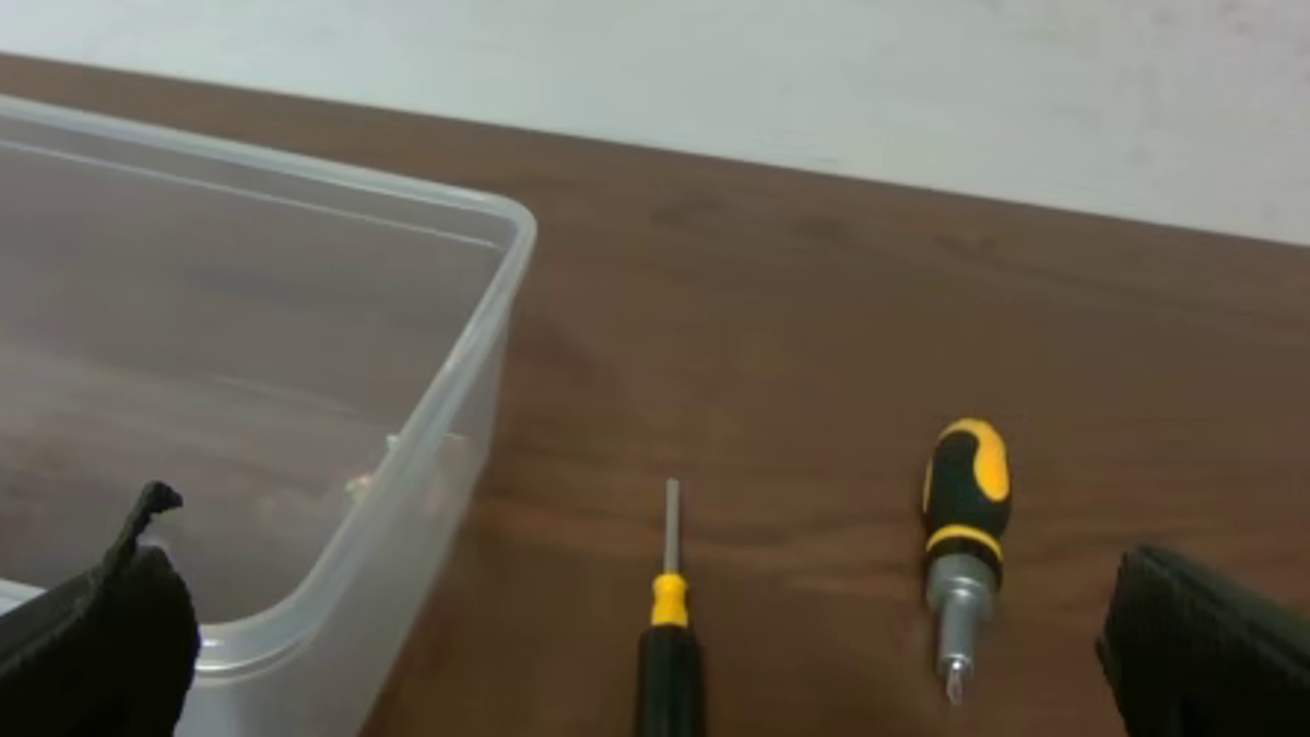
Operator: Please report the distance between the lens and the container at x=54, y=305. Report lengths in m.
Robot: Depth: 0.353m.
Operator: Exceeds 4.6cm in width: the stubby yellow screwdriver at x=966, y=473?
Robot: Nope.
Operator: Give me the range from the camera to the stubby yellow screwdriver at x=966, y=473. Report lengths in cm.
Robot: Looks like 34.4cm.
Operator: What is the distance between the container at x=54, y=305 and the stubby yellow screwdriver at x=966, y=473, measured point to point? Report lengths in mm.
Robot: approx 340mm
